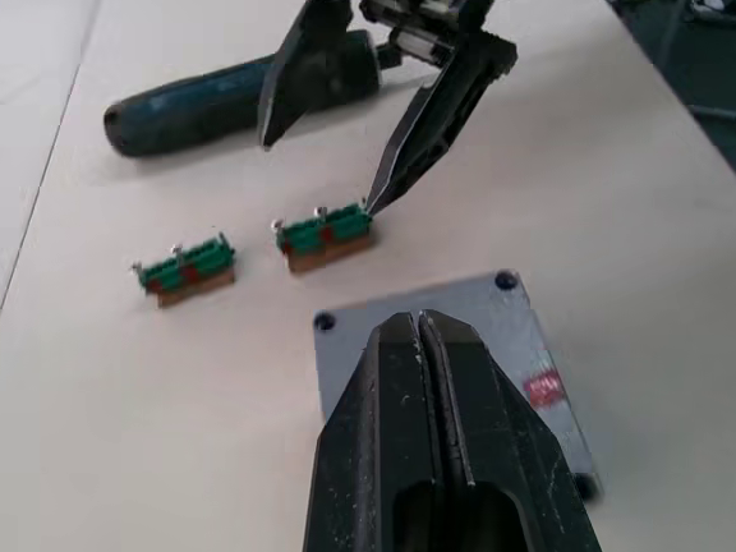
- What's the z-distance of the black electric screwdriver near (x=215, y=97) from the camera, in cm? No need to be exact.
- about 29 cm
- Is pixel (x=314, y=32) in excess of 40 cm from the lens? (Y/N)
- N
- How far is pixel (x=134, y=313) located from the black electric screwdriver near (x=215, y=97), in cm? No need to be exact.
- about 13 cm
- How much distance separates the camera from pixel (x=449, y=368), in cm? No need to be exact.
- about 7 cm
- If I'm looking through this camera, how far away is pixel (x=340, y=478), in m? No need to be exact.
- about 0.06 m
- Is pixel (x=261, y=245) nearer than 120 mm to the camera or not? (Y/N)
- N
